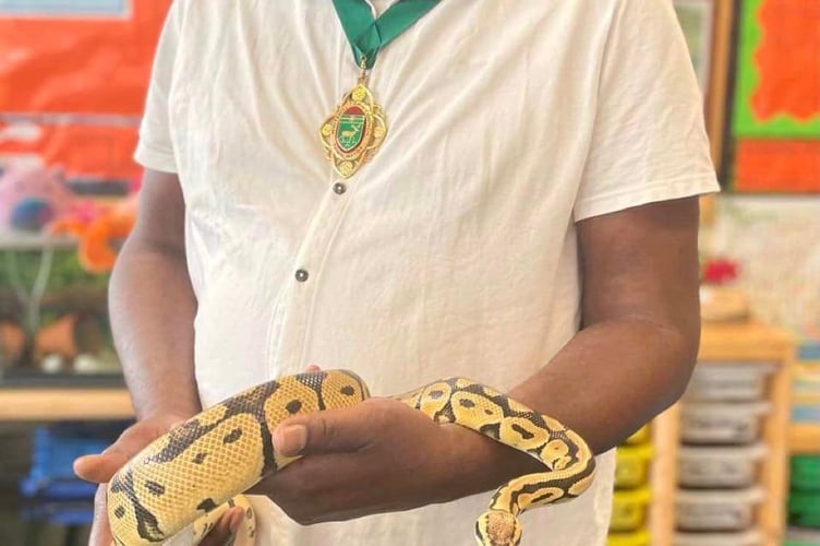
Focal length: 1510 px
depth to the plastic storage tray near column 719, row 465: 4.29 metres
